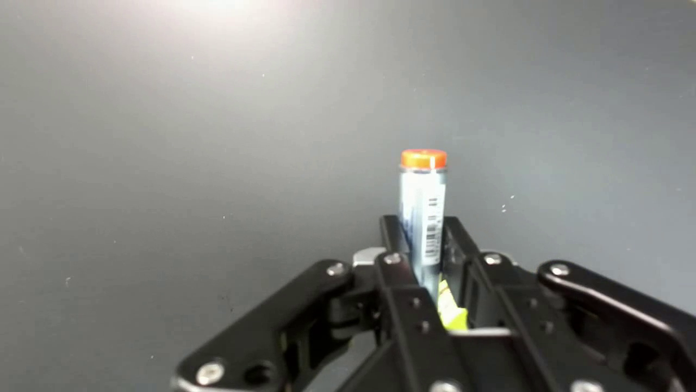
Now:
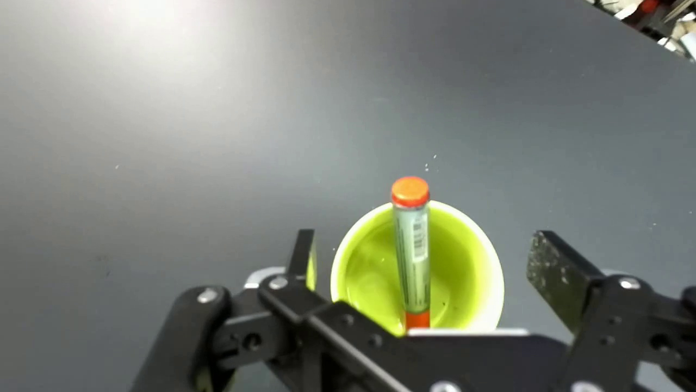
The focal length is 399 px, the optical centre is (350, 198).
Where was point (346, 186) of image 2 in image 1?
hidden
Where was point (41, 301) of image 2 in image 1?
[187, 324]
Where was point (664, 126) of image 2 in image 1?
out of view
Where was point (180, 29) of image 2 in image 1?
[262, 74]
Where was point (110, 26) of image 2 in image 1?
[199, 75]
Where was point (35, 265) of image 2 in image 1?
[178, 296]
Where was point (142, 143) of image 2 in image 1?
[244, 190]
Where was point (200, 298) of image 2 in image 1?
on the gripper
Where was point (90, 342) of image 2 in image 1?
hidden
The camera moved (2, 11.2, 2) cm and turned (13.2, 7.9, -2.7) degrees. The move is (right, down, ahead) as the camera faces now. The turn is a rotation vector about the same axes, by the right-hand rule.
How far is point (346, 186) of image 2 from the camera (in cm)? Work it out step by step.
Same point in image 1: hidden, so can't triangulate
Depth ≈ 31.1 cm
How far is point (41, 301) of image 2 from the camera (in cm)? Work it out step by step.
Same point in image 1: (187, 324)
Lens distortion: small
With the camera's turn undone = (187, 324) rotated by (-13.2, -7.9, 2.7) degrees = (85, 439)
Disparity in y = 439 - 301 = 138 px
Pixels from centre = 439 - 198 = 241 px
Depth = (focal length * move down - pixels from centre * move ahead) / disparity = (399 * 11.2 - 241 * 2) / 138 = (4468.8 - 482) / 138 = 3986.8 / 138 = 28.9 cm
